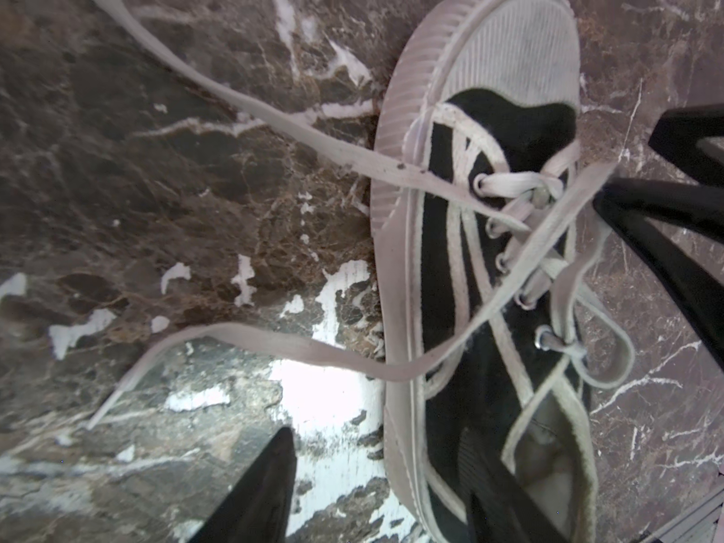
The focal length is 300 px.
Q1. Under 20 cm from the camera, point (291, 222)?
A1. yes

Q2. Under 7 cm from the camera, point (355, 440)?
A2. no

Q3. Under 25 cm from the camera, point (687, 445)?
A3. no

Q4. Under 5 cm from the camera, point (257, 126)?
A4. no

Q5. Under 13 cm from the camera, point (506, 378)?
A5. yes

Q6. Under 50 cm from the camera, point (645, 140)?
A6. yes

